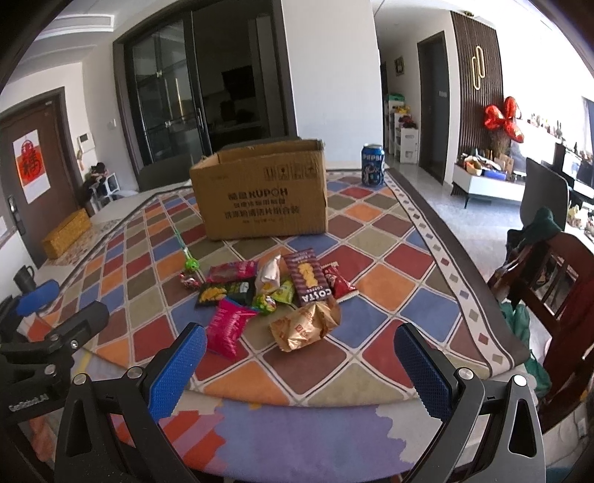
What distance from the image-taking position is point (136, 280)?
0.360m

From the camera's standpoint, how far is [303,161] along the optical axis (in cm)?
32.4

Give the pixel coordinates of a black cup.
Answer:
[24, 277]

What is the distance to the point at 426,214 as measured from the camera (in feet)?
1.425

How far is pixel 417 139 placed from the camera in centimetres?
292.8

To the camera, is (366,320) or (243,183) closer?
(366,320)

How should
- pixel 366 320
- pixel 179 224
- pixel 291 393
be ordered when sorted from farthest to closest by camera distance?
1. pixel 179 224
2. pixel 366 320
3. pixel 291 393

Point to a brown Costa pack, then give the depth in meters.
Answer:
[308,277], 0.296 meters

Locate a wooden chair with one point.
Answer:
(557, 297)

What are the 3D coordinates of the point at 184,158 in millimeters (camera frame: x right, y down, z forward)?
(-571, -483, 957)

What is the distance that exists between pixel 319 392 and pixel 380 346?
0.080 metres

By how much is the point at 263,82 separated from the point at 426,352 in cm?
191.8

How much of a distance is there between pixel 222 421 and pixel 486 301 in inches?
13.98

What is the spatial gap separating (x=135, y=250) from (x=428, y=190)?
279.3cm

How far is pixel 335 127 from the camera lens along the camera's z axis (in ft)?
4.475

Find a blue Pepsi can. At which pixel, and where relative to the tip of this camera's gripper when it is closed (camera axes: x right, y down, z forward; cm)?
(372,169), offset (18.7, -26.0, 41.6)

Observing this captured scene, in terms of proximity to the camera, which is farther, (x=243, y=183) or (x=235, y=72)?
(x=235, y=72)

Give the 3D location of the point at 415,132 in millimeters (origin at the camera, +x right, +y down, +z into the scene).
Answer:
(1810, -1916, 2868)

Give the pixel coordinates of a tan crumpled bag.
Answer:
(304, 327)

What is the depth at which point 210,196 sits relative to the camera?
0.367 metres

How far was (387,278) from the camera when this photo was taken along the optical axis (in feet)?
1.002

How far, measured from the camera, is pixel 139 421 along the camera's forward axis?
38 millimetres

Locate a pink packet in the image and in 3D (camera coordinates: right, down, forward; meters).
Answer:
(228, 327), at (-0.078, 0.079, 0.234)
